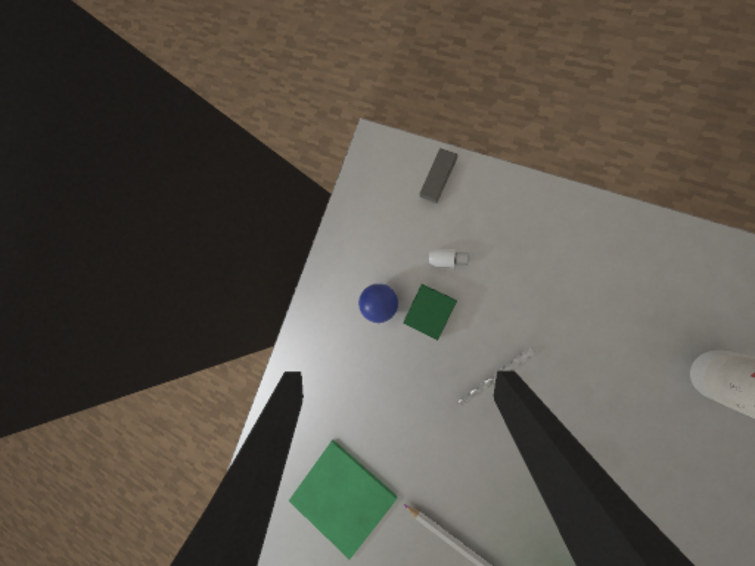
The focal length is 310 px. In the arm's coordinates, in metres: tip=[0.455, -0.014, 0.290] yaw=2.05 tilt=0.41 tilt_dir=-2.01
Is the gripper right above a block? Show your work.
Block: at (429, 311)
Where the gripper would land: (433, 322)
Gap right in the image ~ -0.004 m
Gap up in the image ~ 0.010 m
Image right, in the arm's axes = (cos(yaw), sin(yaw)) = (cos(2.05), sin(2.05)) = (-0.461, 0.887)
Image up, in the arm's axes = (-sin(yaw), cos(yaw)) = (-0.887, -0.461)
Move = gap right * image right + gap up * image up = -0.004 * (-0.461, 0.887) + 0.010 * (-0.887, -0.461) = (-0.007, -0.008) m
New position = tip + move = (0.455, -0.014) + (-0.007, -0.008) = (0.448, -0.022) m
Length of the move = sqrt((-0.007)**2 + (-0.008)**2) = 0.011 m
Lined up (within 0.02 m)? 0.011 < 0.02, so yes
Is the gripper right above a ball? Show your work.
Ball: at (378, 302)
Where the gripper would land: (433, 322)
Gap right in the image ~ -0.050 m
Gap up in the image ~ 0.019 m
Image right, in the arm's axes = (cos(yaw), sin(yaw)) = (cos(2.05), sin(2.05)) = (-0.461, 0.887)
Image up, in the arm's axes = (-sin(yaw), cos(yaw)) = (-0.887, -0.461)
Move = gap right * image right + gap up * image up = -0.050 * (-0.461, 0.887) + 0.019 * (-0.887, -0.461) = (0.006, -0.053) m
New position = tip + move = (0.455, -0.014) + (0.006, -0.053) = (0.461, -0.067) m
Length of the move = sqrt(0.006**2 + (-0.053)**2) = 0.053 m
Lined up (within 0.02 m)? 0.053 >= 0.02, so no
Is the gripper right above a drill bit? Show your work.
Drill bit: at (490, 381)
Where the gripper would land: (433, 322)
Gap right in the image ~ 0.053 m
Gap up in the image ~ -0.056 m
Image right, in the arm's axes = (cos(yaw), sin(yaw)) = (cos(2.05), sin(2.05)) = (-0.461, 0.887)
Image up, in the arm's axes = (-sin(yaw), cos(yaw)) = (-0.887, -0.461)
Move = gap right * image right + gap up * image up = 0.053 * (-0.461, 0.887) + (-0.056) * (-0.887, -0.461) = (0.025, 0.073) m
New position = tip + move = (0.455, -0.014) + (0.025, 0.073) = (0.480, 0.059) m
Length of the move = sqrt(0.025**2 + 0.073**2) = 0.077 m
Lined up (within 0.02 m)? 0.077 >= 0.02, so no
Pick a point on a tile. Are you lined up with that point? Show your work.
Tile: at (342, 498)
Where the gripper would land: (433, 322)
Gap right in the image ~ -0.097 m
Gap up in the image ~ -0.194 m
Image right, in the arm's axes = (cos(yaw), sin(yaw)) = (cos(2.05), sin(2.05)) = (-0.461, 0.887)
Image up, in the arm's axes = (-sin(yaw), cos(yaw)) = (-0.887, -0.461)
Move = gap right * image right + gap up * image up = -0.097 * (-0.461, 0.887) + (-0.194) * (-0.887, -0.461) = (0.217, 0.003) m
New position = tip + move = (0.455, -0.014) + (0.217, 0.003) = (0.672, -0.011) m
Length of the move = sqrt(0.217**2 + 0.003**2) = 0.217 m
Lined up (within 0.02 m)? 0.217 >= 0.02, so no
